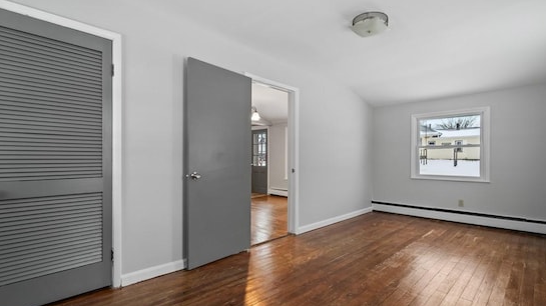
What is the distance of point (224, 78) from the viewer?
10.1ft

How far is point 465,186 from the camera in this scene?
15.3 feet

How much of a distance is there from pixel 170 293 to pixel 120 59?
6.51 feet

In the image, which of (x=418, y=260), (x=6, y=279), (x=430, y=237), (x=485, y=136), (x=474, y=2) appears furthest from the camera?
(x=485, y=136)

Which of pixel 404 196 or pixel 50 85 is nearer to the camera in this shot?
pixel 50 85

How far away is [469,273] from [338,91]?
3.27 m

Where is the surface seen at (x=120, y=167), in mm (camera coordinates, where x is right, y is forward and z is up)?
(-1273, 2435, -126)

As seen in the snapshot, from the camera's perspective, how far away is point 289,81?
3926 mm

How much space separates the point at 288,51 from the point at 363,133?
8.80 feet

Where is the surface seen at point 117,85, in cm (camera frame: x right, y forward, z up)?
(-129, 244, 56)

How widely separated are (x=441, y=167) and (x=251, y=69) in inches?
153

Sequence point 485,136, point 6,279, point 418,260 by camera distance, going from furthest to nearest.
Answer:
point 485,136 → point 418,260 → point 6,279

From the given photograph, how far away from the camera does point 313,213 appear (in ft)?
14.0

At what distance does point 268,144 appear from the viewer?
860 centimetres

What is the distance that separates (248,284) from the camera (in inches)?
95.3

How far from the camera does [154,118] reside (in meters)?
2.66

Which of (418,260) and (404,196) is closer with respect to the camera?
(418,260)

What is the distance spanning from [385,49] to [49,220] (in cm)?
376

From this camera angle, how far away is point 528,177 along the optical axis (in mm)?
4059

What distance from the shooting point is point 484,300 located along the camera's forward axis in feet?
6.76

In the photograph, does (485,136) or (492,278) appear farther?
(485,136)

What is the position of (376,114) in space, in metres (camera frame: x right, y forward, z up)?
(2.19, 5.84, 0.81)

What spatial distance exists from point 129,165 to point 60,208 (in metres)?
0.57
